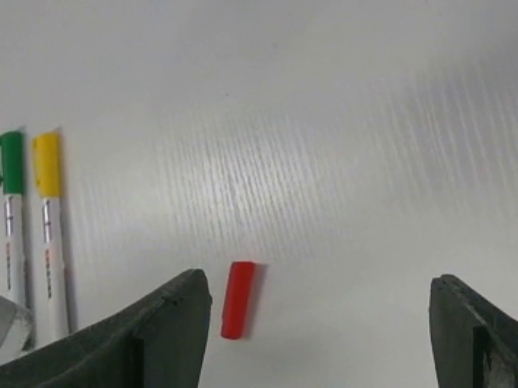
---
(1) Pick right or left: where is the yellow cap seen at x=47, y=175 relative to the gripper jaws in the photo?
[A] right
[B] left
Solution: [B]
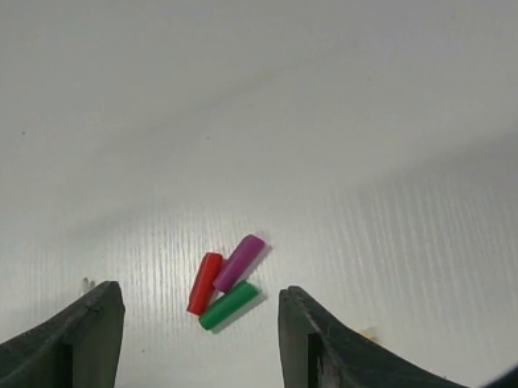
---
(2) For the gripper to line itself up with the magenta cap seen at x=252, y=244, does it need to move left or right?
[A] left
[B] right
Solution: [B]
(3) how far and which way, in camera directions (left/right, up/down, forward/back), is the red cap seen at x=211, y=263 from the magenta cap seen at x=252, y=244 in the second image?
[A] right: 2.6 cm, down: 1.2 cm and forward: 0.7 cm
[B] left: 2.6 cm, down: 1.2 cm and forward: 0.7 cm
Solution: [B]
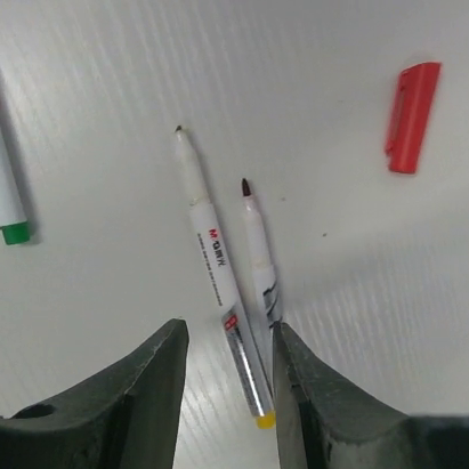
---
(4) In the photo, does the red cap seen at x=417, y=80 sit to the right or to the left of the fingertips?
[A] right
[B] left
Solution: [A]
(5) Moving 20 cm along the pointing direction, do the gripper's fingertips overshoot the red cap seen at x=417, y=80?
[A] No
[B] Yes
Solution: [B]
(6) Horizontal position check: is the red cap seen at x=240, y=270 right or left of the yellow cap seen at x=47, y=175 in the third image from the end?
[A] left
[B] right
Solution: [B]
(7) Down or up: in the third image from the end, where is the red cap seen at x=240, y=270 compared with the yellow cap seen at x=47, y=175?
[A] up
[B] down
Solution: [B]
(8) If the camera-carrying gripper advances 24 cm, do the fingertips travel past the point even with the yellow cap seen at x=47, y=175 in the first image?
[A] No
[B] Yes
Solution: [B]
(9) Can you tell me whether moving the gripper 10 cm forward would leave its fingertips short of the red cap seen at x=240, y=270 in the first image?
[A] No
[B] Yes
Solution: [A]
